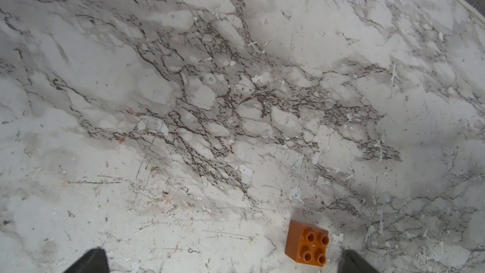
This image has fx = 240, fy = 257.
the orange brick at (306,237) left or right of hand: Right
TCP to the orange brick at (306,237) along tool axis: 88 millimetres
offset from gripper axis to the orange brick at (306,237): 79 millimetres right, then 96 millimetres down
